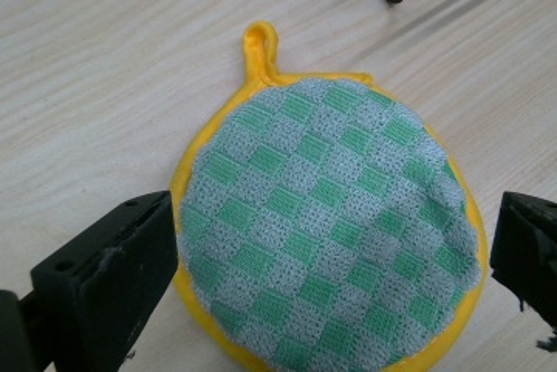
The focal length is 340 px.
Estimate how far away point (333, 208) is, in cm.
11.8
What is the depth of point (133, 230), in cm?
7.3
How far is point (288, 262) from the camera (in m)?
0.113
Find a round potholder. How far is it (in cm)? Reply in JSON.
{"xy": [333, 251], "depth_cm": 11.5}
